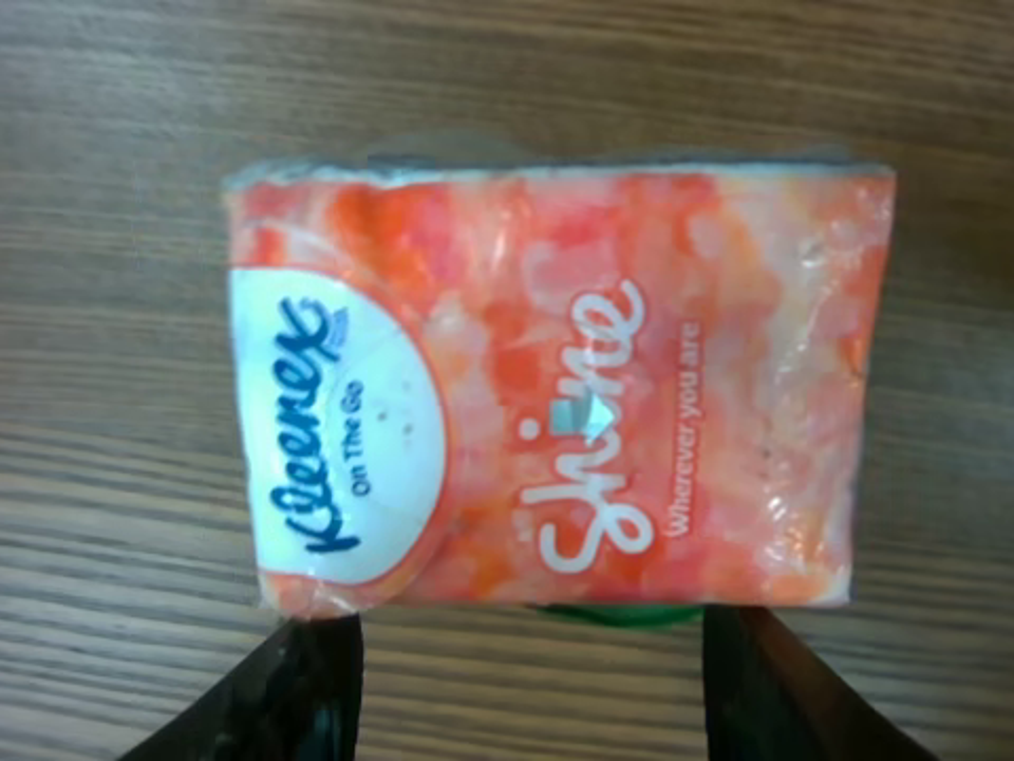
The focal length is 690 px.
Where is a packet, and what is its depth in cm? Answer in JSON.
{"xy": [552, 341], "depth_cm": 6.8}
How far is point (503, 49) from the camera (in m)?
0.174
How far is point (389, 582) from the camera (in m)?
0.072
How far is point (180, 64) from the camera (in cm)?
17.5
